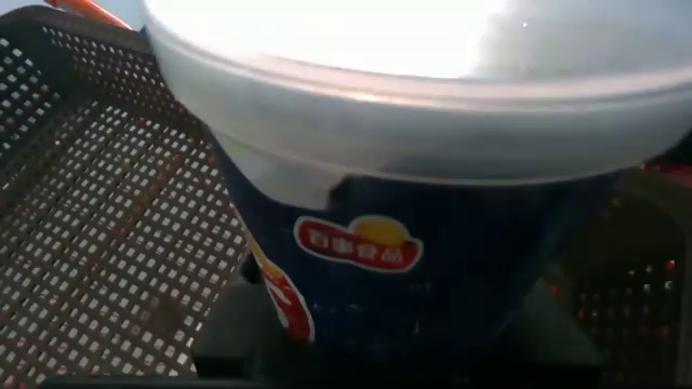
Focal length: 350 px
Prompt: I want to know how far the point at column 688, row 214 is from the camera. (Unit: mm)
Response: 166 mm

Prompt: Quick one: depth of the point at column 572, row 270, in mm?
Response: 221 mm

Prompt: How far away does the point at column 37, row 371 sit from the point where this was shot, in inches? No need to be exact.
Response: 9 in

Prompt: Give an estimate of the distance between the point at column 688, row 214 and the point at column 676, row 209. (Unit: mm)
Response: 5 mm

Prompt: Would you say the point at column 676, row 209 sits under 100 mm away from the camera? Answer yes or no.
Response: no

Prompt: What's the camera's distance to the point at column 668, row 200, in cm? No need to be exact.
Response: 17 cm

